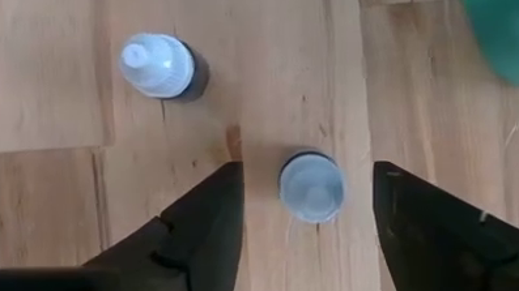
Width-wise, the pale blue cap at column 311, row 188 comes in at 1.7 cm.
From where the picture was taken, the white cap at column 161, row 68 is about 10.8 cm away.
